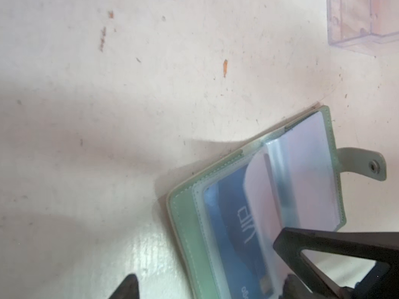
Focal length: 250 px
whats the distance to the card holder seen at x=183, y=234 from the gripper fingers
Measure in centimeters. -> About 3.8 cm
